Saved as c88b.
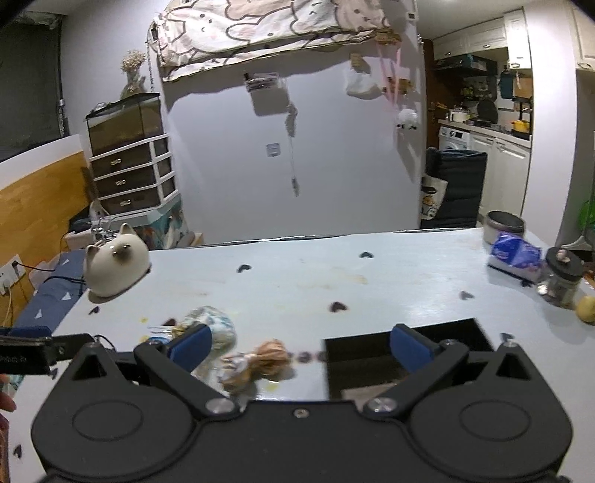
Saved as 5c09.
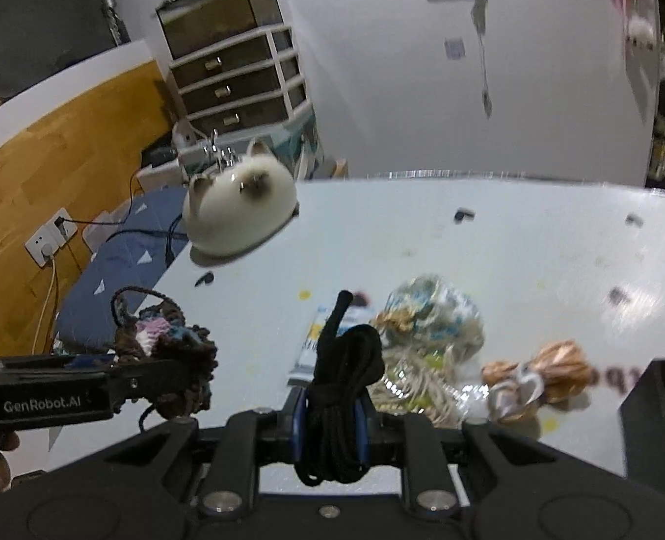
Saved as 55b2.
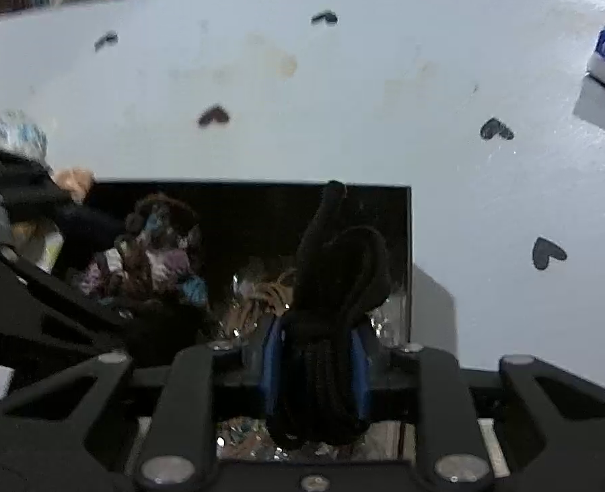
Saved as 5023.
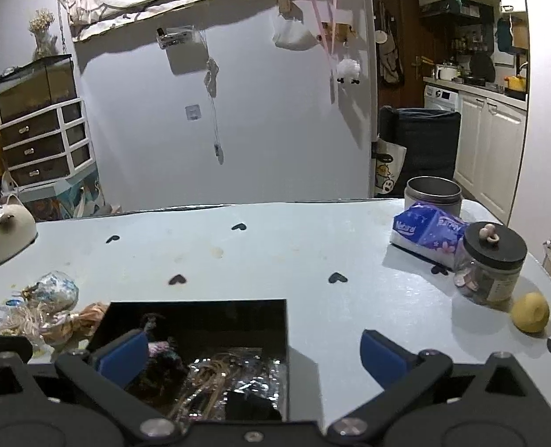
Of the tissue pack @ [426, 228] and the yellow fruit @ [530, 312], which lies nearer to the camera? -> the yellow fruit
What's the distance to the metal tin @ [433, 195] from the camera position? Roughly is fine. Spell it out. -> five hundred twenty-five millimetres
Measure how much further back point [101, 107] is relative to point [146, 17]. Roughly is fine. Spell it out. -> two hundred one millimetres
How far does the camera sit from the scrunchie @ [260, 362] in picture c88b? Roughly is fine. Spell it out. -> three hundred thirty-five millimetres
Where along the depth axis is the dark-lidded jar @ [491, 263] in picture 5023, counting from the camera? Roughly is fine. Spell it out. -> three hundred forty-five millimetres
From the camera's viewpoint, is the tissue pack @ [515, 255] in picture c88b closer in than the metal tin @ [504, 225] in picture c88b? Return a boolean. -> true
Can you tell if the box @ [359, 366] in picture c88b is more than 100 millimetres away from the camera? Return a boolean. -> true
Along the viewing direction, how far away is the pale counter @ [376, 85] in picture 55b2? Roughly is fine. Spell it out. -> four hundred eight millimetres
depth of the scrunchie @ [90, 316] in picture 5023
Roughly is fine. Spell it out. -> three hundred fifty-eight millimetres
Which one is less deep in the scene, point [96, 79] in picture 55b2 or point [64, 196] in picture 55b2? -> point [64, 196] in picture 55b2
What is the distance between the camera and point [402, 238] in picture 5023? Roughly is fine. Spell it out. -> four hundred eighty-seven millimetres
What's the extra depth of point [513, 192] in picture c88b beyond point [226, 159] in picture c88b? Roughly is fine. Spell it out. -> five hundred sixteen millimetres
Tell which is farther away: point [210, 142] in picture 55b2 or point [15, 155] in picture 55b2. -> point [210, 142] in picture 55b2
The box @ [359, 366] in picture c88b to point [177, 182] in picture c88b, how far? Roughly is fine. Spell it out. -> one thousand one hundred eighty-five millimetres
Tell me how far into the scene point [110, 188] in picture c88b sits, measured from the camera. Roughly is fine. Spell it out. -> nine hundred thirty-seven millimetres
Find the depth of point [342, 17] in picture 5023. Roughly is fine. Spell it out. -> nine hundred seventy-five millimetres
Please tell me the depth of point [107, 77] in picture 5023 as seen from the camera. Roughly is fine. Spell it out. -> one thousand ninety-one millimetres
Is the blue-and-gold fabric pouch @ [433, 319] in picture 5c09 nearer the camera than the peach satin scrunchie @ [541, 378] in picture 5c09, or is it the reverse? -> the peach satin scrunchie
